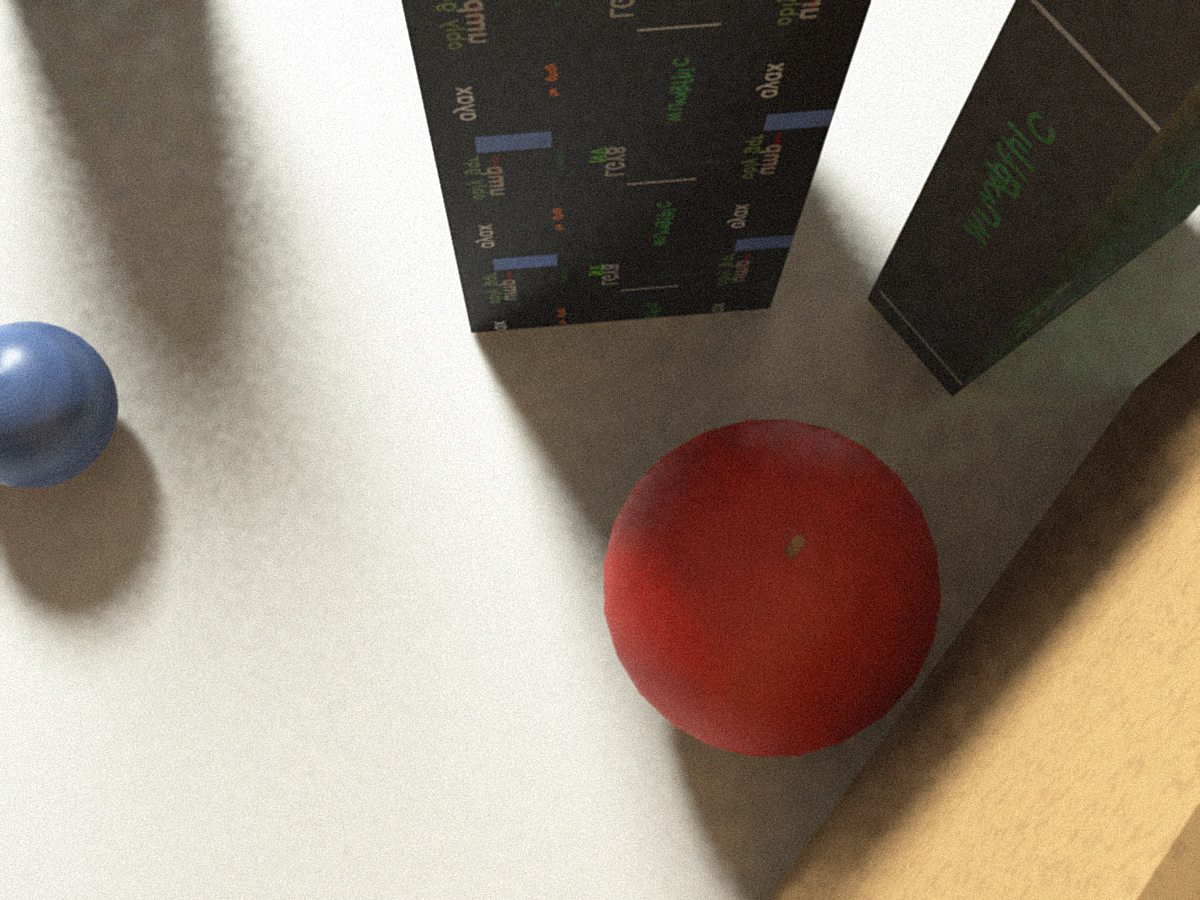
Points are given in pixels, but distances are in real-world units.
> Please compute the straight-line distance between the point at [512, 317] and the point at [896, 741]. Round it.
I'd say 14 cm.
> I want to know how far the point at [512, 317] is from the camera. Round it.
The point at [512, 317] sits about 36 cm away.
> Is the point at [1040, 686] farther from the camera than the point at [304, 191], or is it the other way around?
That would be the point at [304, 191].
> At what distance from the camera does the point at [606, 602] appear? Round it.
About 31 cm.
